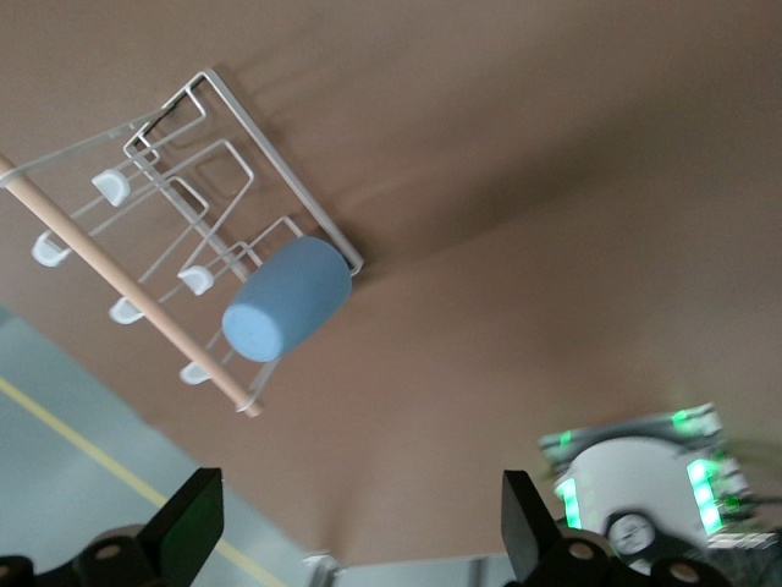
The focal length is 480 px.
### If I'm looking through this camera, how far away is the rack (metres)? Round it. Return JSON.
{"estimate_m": 0.45}

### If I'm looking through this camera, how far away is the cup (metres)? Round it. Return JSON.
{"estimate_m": 0.38}

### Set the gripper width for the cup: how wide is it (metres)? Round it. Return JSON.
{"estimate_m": 0.07}

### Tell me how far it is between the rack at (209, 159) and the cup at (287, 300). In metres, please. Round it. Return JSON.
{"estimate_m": 0.18}

